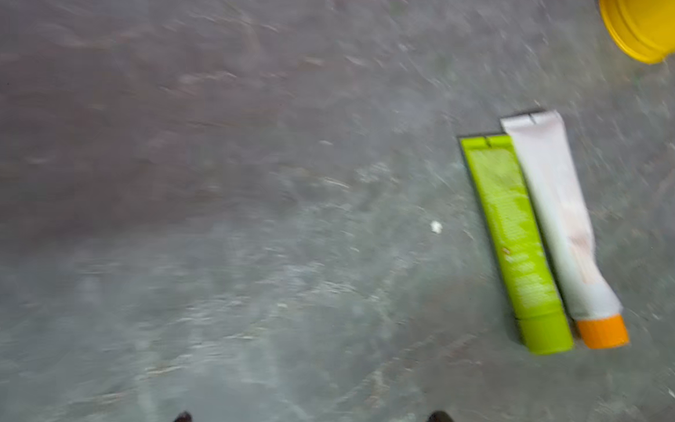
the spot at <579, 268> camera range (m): 0.293
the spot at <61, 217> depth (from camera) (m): 0.209
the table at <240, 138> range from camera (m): 0.253
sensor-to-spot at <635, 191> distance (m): 0.365
